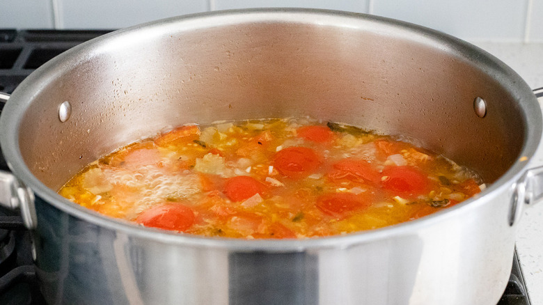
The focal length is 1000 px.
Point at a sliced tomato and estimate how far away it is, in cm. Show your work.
Location: (168, 217)
Opposite edges: (136, 219), (194, 217)
Size in pixels = √((194 − 136)² + (219 − 217)²) = 58 px
Physical size ≈ 3.3 cm
Distance = focal length × physical size / size in pixels = 1000 × 3.3 / 58 = 56.9 cm
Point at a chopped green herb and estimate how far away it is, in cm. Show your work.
Location: (347, 129)
Opposite edges: (326, 124), (370, 132)
Size in pixels = √((370 − 326)² + (132 − 124)²) = 45 px
Physical size ≈ 2.9 cm
Distance = focal length × physical size / size in pixels = 1000 × 2.9 / 45 = 64.4 cm
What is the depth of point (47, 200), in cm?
43.2
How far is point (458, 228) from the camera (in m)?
0.431
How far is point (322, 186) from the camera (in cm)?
59.2
